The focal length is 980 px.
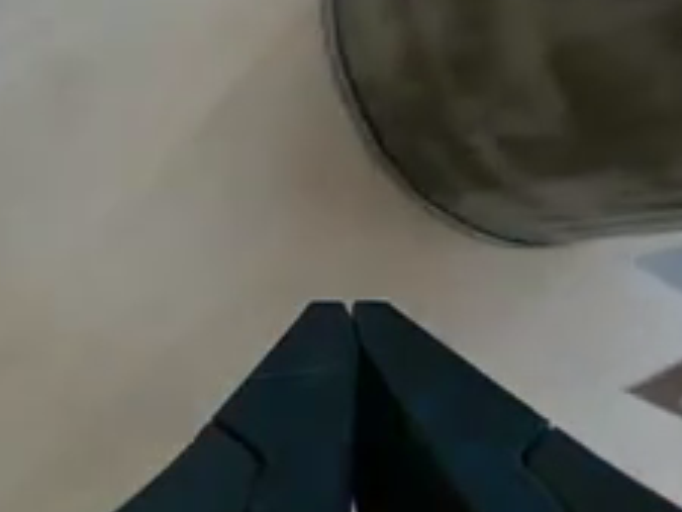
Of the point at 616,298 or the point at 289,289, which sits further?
the point at 616,298

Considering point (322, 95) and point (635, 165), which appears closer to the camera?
point (635, 165)

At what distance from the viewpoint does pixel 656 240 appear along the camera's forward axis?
18.3 centimetres

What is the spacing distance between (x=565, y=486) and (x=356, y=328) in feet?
0.110

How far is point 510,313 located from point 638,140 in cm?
5.6

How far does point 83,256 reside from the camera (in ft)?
0.437

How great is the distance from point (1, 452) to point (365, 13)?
8.1 cm

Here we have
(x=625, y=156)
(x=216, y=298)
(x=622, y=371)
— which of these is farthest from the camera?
(x=622, y=371)

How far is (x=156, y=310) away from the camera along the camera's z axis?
138 mm

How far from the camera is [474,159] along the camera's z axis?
5.56 inches

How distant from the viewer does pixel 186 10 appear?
0.142m

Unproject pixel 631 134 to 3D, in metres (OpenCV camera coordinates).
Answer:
(0.034, -0.014, 0.117)

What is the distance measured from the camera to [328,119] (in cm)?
15.2

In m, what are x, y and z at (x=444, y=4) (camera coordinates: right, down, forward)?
(0.013, -0.034, 0.130)

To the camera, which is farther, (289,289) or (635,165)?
(289,289)

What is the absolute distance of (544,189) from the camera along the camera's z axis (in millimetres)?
138

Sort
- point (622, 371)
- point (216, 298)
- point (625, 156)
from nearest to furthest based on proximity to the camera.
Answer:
point (625, 156) → point (216, 298) → point (622, 371)

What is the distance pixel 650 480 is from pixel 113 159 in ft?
0.361

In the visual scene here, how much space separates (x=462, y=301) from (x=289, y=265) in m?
0.031

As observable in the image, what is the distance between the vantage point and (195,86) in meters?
0.142

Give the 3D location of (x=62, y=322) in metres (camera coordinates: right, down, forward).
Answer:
(-0.038, 0.009, 0.132)

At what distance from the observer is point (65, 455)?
131mm
